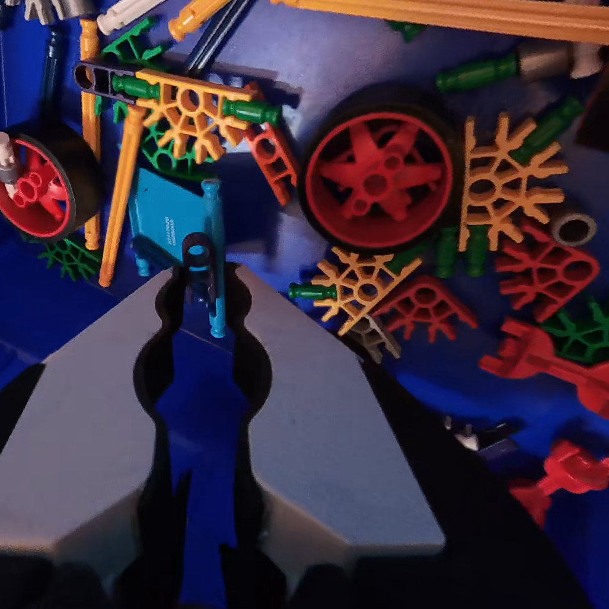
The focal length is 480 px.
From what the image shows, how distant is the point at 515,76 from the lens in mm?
135

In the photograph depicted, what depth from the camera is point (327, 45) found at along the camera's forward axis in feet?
0.456

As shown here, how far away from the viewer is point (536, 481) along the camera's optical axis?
0.198 metres

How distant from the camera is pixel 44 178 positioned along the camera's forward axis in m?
0.157

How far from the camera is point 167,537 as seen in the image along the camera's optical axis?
0.473 ft

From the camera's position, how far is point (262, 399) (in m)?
0.091

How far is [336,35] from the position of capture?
0.450ft

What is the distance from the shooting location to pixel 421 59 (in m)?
0.137

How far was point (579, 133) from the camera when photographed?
11.0cm

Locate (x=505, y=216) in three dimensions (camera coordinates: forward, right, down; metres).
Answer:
(0.149, 0.051, -0.024)
